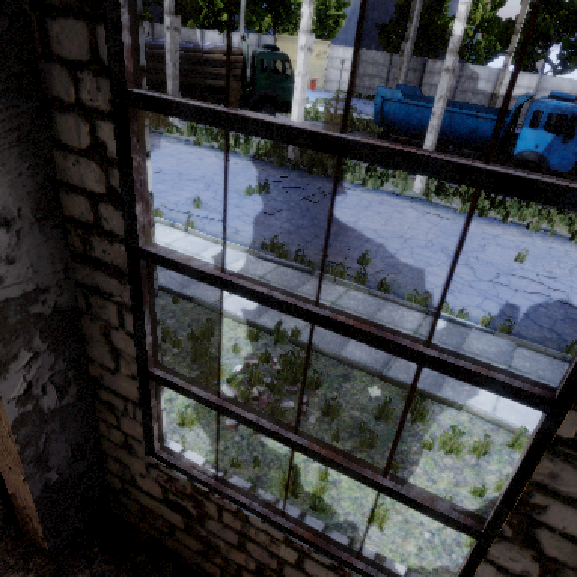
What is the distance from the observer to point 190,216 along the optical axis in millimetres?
13989

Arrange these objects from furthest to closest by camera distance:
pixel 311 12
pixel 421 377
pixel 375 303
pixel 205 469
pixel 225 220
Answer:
pixel 311 12
pixel 225 220
pixel 375 303
pixel 421 377
pixel 205 469

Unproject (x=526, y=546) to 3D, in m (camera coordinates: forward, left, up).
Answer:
(2.65, -1.40, -1.51)

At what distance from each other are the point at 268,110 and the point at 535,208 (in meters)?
15.9

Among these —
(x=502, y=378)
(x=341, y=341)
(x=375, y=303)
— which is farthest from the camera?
(x=375, y=303)

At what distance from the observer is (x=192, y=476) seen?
13.7 feet

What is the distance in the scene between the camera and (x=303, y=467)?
6.72 m

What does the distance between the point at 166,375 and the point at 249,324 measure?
6.14 meters

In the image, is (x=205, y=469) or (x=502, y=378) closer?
(x=502, y=378)

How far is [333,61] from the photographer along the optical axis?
155 ft

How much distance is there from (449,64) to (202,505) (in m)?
18.6

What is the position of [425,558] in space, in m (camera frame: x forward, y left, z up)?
(5.60, -1.71, -3.36)

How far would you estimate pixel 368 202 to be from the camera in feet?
61.2

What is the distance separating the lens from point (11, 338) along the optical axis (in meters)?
3.52

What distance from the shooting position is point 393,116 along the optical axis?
22.8 m

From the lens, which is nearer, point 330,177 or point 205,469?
point 205,469

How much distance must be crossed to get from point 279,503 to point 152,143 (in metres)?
21.5

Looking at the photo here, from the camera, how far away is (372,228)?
16.2 meters

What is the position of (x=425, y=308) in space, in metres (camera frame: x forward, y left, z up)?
(11.28, -3.19, -0.50)

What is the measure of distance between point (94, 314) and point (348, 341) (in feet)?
21.9

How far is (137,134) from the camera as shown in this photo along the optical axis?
315cm

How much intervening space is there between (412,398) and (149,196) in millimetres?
6251

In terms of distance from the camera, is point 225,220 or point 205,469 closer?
point 205,469
